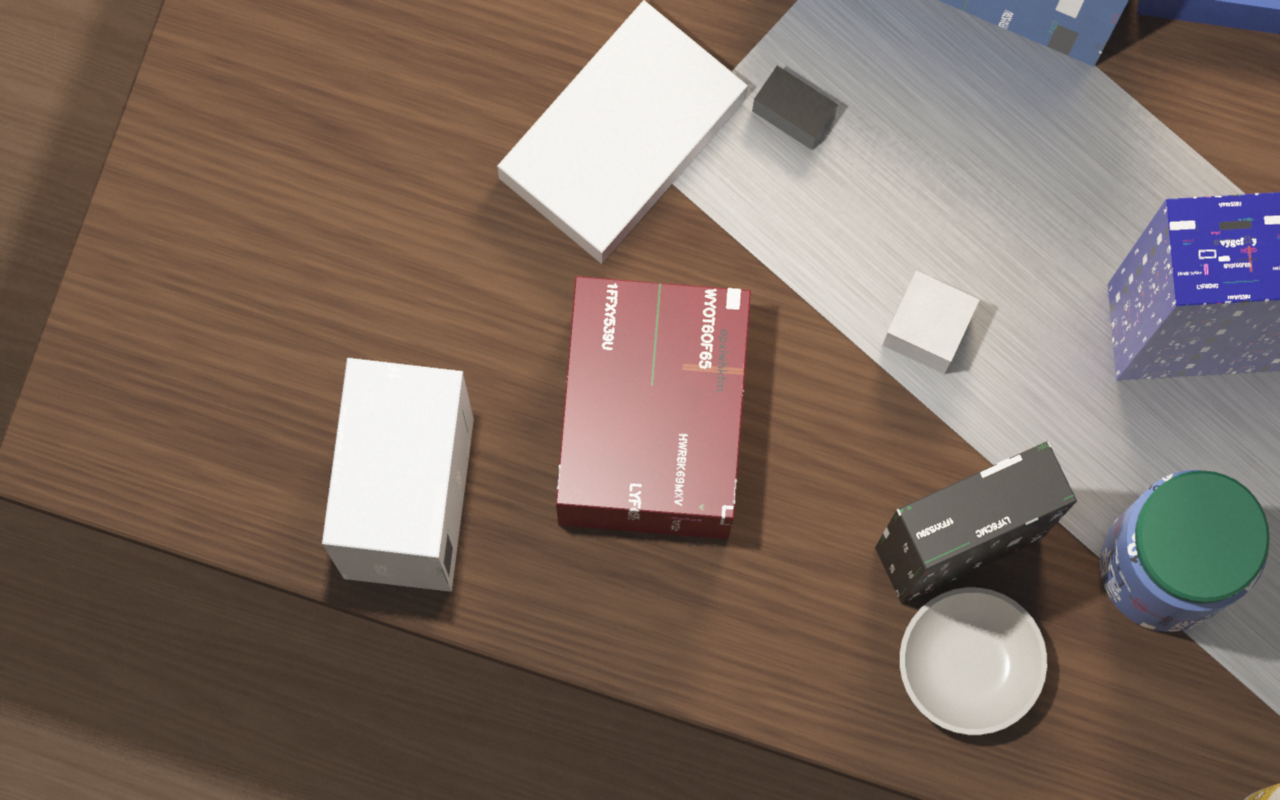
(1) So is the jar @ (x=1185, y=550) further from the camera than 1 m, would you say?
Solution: Yes
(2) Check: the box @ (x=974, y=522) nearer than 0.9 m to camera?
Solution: No
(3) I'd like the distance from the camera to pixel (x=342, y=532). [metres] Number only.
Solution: 1.84
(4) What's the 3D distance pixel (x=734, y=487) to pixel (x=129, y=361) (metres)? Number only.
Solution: 0.38
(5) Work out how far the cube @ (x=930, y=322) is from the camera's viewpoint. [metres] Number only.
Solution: 1.98
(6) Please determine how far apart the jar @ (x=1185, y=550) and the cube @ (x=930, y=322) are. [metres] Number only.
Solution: 0.22
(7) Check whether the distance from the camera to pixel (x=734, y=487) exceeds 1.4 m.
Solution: Yes
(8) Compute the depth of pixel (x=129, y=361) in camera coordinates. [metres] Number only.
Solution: 2.01
